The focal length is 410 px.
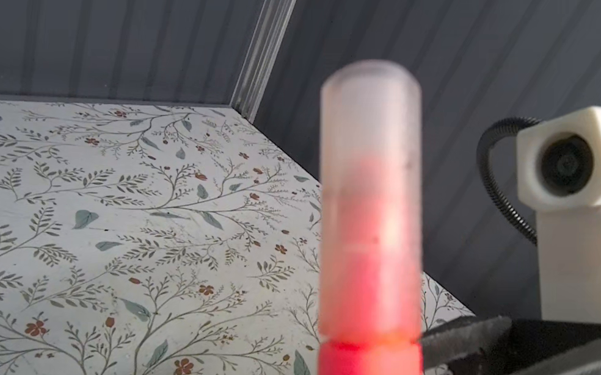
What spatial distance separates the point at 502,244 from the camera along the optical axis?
0.605 m

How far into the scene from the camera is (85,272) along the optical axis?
0.384 metres

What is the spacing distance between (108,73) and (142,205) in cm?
26.8

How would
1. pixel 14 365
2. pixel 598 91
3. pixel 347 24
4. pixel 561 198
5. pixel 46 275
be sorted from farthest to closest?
pixel 347 24
pixel 598 91
pixel 46 275
pixel 14 365
pixel 561 198

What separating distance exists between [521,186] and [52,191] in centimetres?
44.4

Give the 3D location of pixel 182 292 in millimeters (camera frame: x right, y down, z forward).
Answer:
(-110, 96, 408)

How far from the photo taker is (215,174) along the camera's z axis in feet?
1.998

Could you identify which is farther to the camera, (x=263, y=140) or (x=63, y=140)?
(x=263, y=140)

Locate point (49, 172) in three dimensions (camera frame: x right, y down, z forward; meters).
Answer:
(-0.253, -0.010, 0.474)

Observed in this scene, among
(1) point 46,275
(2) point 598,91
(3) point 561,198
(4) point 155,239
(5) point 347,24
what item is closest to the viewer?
(3) point 561,198

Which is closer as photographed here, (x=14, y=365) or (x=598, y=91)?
(x=14, y=365)

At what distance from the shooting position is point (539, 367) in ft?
0.261

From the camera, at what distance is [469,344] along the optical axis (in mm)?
135

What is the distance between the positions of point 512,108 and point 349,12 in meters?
0.317

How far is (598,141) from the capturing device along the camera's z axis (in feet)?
0.428

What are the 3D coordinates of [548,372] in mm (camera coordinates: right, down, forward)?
(52, 36, 76)

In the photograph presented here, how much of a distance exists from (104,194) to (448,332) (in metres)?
0.432

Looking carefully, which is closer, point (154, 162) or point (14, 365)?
point (14, 365)

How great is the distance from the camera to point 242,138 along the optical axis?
2.422 feet

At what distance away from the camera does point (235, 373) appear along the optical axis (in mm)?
354

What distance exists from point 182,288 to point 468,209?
1.469 ft

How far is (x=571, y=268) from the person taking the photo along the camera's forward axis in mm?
137

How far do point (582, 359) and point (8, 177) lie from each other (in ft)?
1.640
